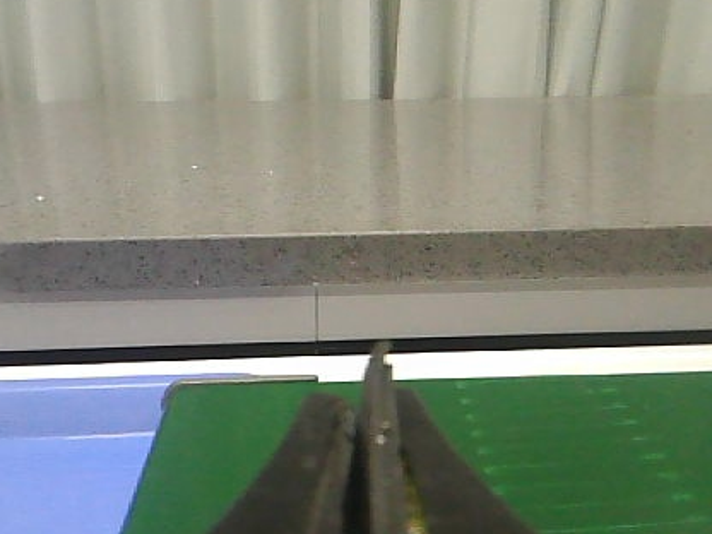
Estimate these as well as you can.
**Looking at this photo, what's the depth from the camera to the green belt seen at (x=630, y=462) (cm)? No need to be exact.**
37 cm

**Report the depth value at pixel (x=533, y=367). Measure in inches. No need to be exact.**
24 in

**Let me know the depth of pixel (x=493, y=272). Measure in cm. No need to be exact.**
60 cm

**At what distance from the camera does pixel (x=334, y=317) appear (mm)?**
608 mm

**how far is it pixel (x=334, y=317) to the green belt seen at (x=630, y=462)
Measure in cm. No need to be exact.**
28 cm

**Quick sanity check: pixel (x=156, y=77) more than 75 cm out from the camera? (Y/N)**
Y

